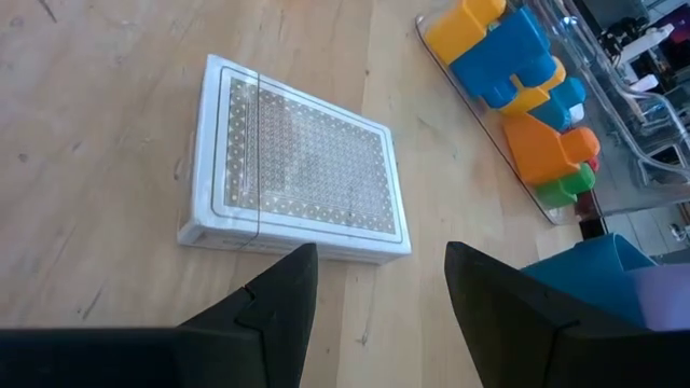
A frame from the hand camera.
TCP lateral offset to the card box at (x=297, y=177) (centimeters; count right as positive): -2.9
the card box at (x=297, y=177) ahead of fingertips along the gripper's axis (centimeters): 2.7
